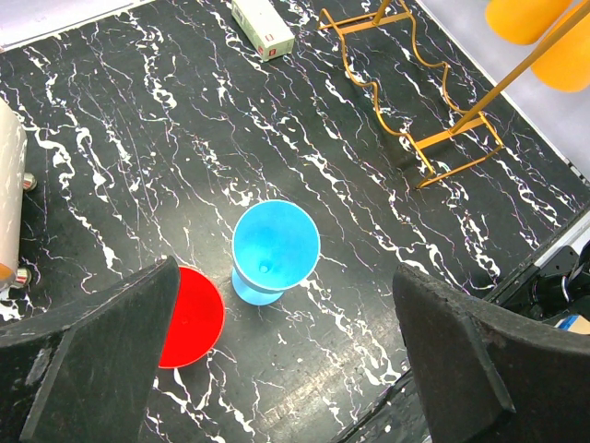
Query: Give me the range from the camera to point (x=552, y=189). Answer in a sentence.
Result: In this image, the depth of point (x=552, y=189) is roughly 61.7 cm.
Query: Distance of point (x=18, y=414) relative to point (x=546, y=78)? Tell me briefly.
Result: Straight-line distance, point (x=546, y=78) to point (x=18, y=414): 56.9 cm.
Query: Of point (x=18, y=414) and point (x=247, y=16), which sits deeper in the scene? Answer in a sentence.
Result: Out of point (x=18, y=414) and point (x=247, y=16), the one further from the camera is point (x=247, y=16).
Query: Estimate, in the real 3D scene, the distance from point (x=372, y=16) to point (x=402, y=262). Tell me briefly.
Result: Straight-line distance, point (x=372, y=16) to point (x=402, y=262): 46.9 cm.
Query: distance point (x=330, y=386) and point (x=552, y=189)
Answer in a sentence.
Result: The vector from point (x=330, y=386) to point (x=552, y=189) has a length of 50.9 cm.
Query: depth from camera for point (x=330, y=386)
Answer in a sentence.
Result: Point (x=330, y=386) lies at roughly 45.3 cm from the camera.
